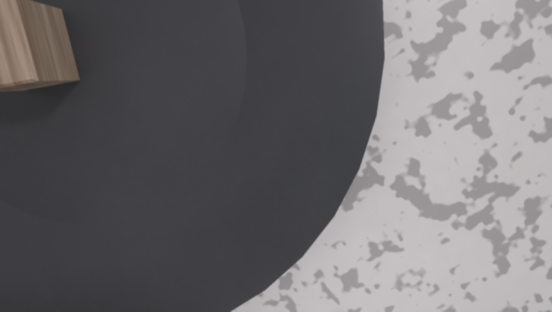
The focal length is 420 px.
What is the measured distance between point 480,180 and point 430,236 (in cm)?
3.4

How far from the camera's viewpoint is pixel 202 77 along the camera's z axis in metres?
0.18

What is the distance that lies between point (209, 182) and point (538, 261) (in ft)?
0.52

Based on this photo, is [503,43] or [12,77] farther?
[503,43]

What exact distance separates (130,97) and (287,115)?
0.231ft

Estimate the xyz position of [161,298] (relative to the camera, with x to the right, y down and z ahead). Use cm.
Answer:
(-5.3, 6.6, 19.7)

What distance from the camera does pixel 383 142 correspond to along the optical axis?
19.1 centimetres

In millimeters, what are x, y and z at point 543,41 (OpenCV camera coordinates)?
(114, -49, 180)

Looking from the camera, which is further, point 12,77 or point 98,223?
point 98,223

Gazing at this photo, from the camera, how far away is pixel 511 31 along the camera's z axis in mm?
180

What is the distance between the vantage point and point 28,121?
0.19m

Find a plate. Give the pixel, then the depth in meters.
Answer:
(183, 151), 0.192 meters

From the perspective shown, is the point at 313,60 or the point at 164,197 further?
the point at 164,197

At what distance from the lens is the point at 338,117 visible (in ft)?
0.58

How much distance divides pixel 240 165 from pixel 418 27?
0.10m

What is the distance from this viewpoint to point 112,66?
0.19 metres

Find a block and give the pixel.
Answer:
(34, 47)

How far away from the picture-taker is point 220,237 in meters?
0.19

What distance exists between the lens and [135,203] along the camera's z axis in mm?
198
